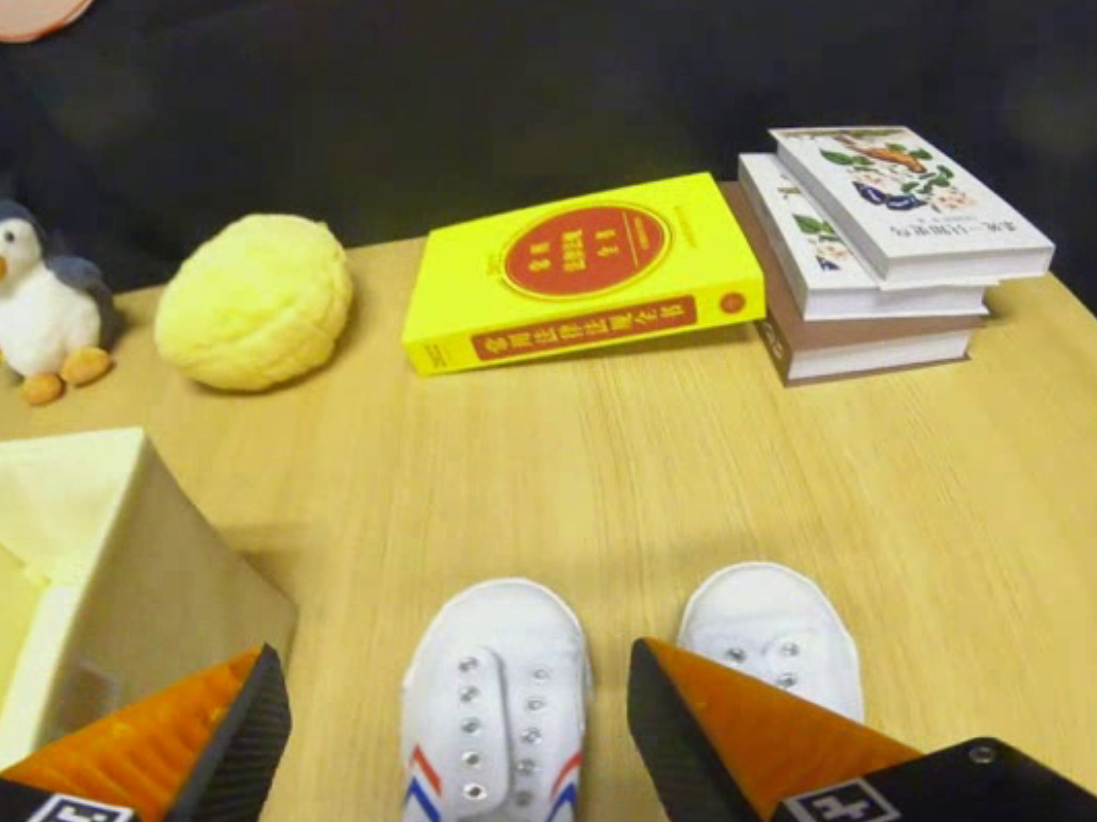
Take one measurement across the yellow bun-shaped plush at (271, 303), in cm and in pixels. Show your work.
True span ≈ 15.9 cm
Endpoints: (159, 303), (353, 303)
Span in pixels = 353 - 159 = 194 px
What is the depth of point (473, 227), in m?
0.60
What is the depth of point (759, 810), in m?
0.07
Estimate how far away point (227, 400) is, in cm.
55.7
